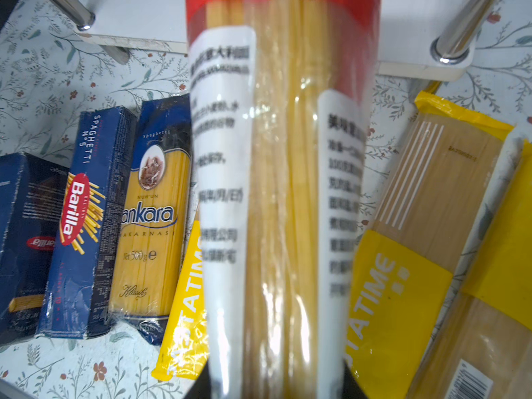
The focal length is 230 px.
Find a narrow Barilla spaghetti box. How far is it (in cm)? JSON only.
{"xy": [75, 308], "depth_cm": 24.3}
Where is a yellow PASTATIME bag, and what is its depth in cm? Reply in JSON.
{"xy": [183, 351], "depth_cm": 21.9}
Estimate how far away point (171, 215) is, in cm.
26.7
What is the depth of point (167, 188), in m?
0.28
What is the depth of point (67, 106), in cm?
38.6
